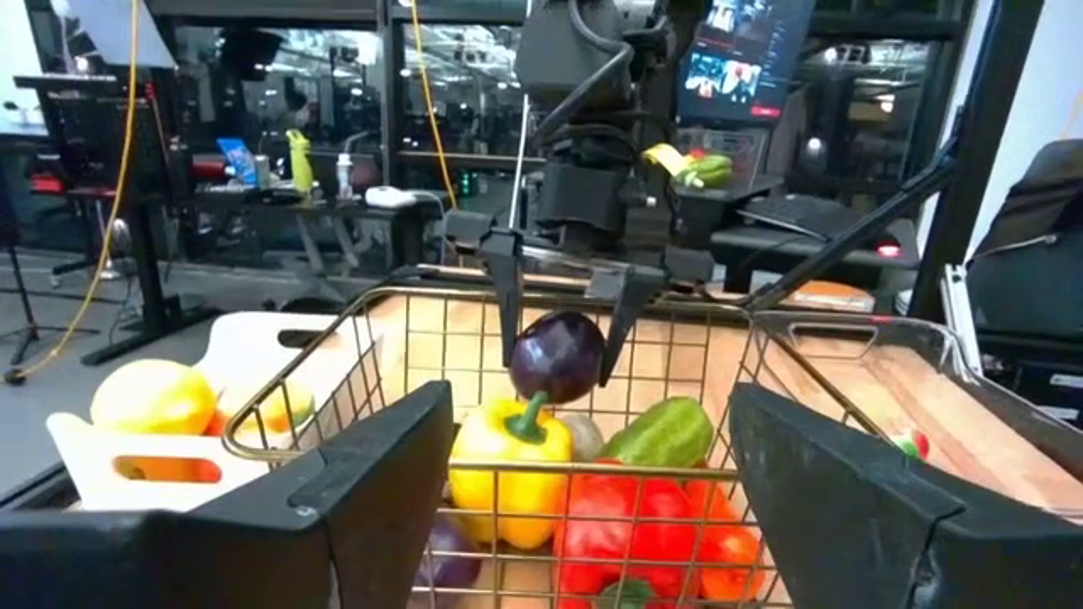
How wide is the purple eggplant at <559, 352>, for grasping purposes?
Roughly 5.6 cm.
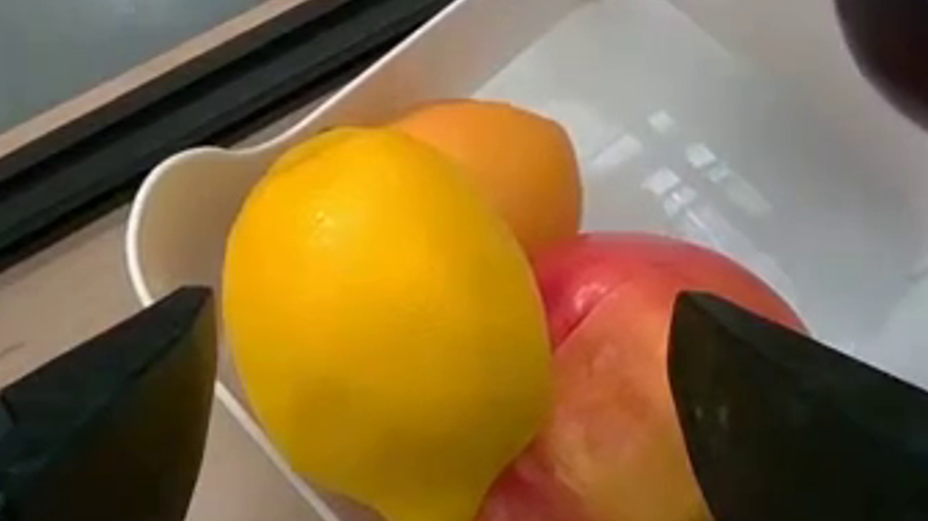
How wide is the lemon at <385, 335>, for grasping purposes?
Roughly 6.0 cm.
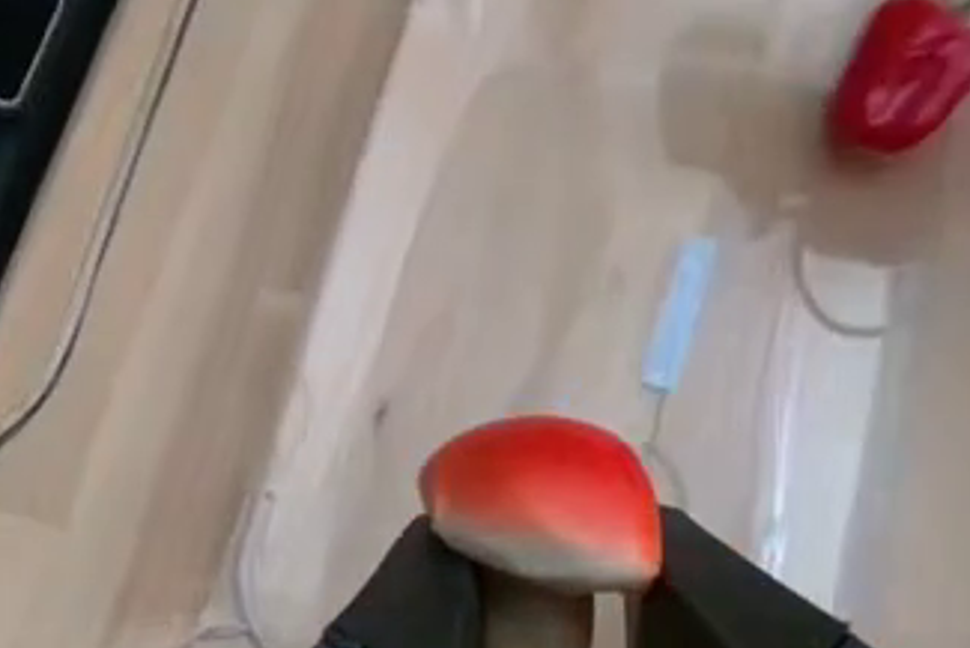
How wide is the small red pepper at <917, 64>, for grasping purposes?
Roughly 2.5 cm.
